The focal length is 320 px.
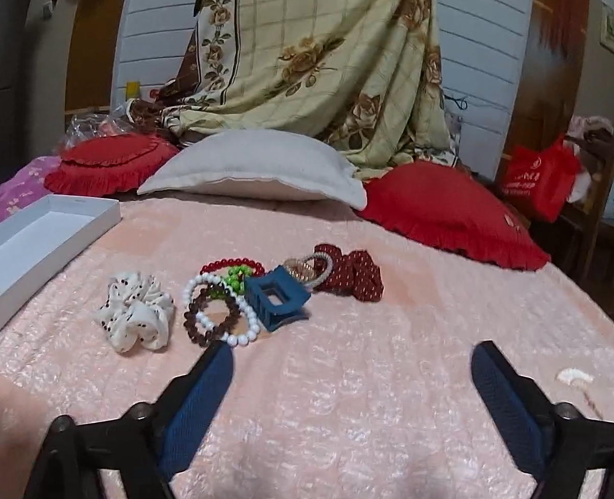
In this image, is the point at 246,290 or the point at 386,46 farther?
the point at 386,46

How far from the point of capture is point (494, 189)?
1.175 m

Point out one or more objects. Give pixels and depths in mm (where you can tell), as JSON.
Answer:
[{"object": "white dotted scrunchie", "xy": [136, 312], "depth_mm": 233}, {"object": "pale earring", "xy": [573, 376], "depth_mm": 245}, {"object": "dark red scrunchie", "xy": [355, 276], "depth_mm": 360}, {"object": "cream pillow", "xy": [252, 173], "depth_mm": 528}, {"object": "empty white tray", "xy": [56, 232]}, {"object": "floral sheet", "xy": [324, 37], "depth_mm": 889}]

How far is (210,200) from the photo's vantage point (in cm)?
57.2

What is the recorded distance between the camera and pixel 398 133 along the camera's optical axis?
1011 mm

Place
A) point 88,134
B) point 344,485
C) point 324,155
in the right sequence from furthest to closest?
point 88,134
point 324,155
point 344,485

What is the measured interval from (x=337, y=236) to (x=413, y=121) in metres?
0.761

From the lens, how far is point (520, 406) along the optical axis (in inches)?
2.43

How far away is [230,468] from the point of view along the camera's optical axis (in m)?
0.171

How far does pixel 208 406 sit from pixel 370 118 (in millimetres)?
1059

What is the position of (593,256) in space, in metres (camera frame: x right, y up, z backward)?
(1.056, -0.020, -0.820)

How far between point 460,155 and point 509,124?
27.7 cm

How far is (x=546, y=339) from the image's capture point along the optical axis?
12.03 inches

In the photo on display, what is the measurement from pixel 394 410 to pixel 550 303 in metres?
0.350

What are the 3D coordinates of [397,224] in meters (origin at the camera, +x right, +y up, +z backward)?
(0.159, 0.045, -0.544)

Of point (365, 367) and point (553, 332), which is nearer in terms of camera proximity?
point (365, 367)

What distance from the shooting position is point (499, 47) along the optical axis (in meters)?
0.944

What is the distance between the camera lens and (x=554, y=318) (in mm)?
347
